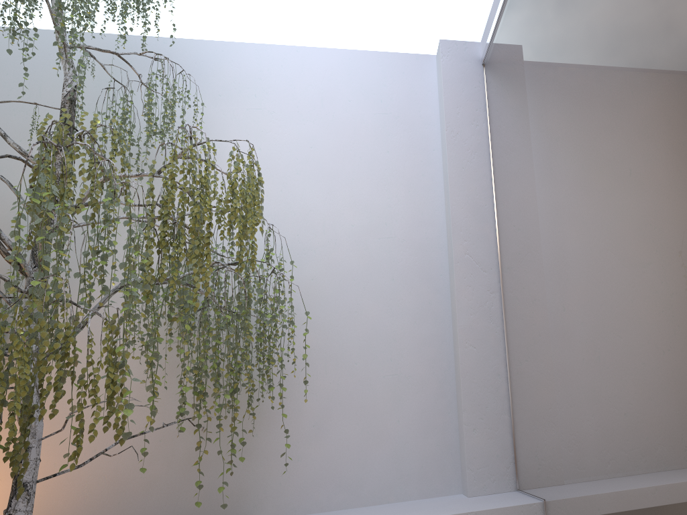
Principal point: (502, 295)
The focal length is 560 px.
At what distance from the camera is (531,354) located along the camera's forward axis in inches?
116

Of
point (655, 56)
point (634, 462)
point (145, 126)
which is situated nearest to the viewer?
point (655, 56)

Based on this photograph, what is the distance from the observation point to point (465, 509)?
280 centimetres

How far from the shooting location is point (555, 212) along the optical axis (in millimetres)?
2554

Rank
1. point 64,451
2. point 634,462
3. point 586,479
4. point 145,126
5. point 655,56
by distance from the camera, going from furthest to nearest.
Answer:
1. point 145,126
2. point 64,451
3. point 586,479
4. point 634,462
5. point 655,56

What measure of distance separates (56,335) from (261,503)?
173 centimetres

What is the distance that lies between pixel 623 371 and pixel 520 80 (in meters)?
1.82

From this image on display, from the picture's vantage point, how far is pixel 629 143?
6.08 feet

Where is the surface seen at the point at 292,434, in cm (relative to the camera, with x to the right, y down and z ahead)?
(-118, 80, 323)

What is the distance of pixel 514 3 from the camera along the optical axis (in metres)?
3.10

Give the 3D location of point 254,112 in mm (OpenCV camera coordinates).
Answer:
(-1600, -1168, 3592)

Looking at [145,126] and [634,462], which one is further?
[145,126]

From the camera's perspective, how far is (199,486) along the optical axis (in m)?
2.66

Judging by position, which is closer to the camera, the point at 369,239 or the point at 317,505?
the point at 317,505

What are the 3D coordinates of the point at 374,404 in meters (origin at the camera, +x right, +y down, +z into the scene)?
(-0.75, 0.65, 3.37)

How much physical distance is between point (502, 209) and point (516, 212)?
31 cm

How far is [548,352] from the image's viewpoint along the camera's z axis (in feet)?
8.83

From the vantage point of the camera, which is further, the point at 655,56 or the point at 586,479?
the point at 586,479

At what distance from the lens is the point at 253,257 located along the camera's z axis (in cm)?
265

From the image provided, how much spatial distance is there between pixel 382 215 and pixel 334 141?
590 millimetres

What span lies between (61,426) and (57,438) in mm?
62

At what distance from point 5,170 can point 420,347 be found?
2554 mm

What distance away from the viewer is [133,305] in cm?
225
